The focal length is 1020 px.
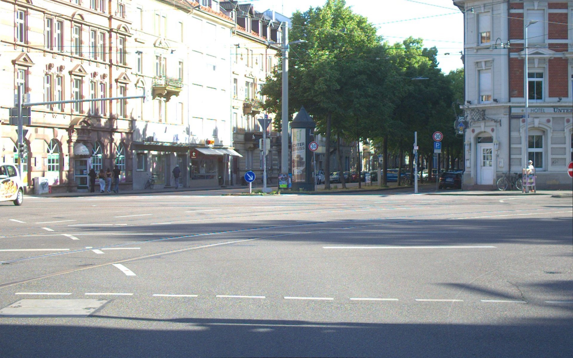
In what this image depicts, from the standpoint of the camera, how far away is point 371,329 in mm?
9106

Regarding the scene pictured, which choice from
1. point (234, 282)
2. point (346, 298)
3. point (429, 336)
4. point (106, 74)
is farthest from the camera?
point (106, 74)

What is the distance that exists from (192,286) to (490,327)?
3876mm

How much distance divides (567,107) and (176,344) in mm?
52078

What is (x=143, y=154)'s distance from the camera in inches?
3024

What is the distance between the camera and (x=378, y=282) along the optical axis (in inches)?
492

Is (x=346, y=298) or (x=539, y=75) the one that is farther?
(x=539, y=75)

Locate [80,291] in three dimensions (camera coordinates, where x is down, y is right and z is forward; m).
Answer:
(1.26, -2.23, 11.18)

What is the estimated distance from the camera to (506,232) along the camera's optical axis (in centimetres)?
2066

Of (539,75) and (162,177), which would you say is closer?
(539,75)

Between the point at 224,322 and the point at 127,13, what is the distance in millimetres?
67162

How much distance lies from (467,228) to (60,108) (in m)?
48.1

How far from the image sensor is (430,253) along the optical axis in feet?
53.2

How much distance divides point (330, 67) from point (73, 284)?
55.6m

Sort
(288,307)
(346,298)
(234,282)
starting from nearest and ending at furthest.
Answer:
(288,307), (346,298), (234,282)

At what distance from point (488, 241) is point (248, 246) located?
4570 mm

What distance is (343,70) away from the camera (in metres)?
66.0

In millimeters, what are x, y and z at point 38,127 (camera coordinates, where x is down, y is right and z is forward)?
(-2920, -15027, 62557)

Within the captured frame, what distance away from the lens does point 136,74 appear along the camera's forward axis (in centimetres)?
7524

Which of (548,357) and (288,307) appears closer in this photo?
(548,357)

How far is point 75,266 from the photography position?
13719mm

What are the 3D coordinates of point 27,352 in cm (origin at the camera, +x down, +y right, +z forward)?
(132, -193, 768)

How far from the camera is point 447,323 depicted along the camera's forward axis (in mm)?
9456
